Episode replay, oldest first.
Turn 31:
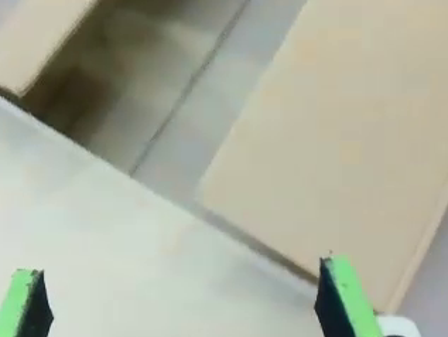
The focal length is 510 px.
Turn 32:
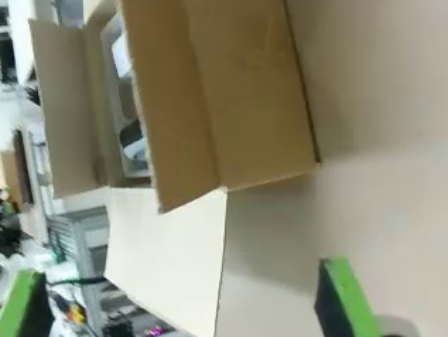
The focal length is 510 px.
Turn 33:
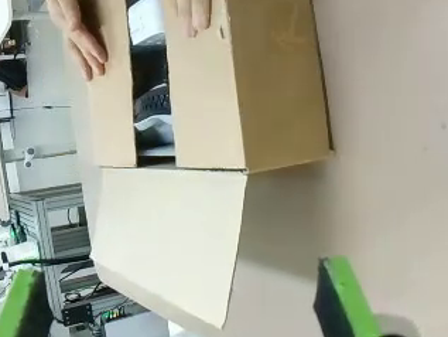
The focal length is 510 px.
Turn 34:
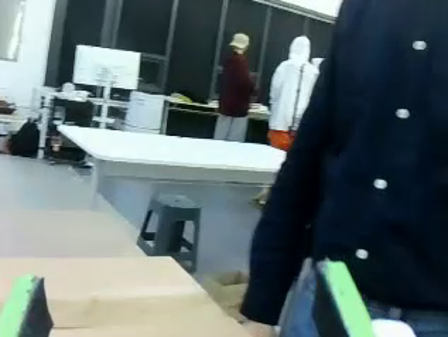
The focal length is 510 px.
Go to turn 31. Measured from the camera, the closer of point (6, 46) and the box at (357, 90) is the box at (357, 90).
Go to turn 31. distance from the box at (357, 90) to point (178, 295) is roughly 14.9 cm
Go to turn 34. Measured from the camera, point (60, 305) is 48.4 cm away.
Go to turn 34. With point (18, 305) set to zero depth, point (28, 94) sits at 516.7 cm.
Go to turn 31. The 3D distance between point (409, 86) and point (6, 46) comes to 28.7 cm.
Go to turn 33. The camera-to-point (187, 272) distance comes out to 48.2 cm.
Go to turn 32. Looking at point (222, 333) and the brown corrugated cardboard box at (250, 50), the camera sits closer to the brown corrugated cardboard box at (250, 50).
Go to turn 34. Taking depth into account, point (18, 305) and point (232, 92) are 602.4 cm apart.
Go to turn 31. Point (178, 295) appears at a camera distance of 27.6 cm.
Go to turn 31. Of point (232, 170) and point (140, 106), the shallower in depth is point (232, 170).
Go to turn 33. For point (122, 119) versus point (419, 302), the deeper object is point (122, 119).
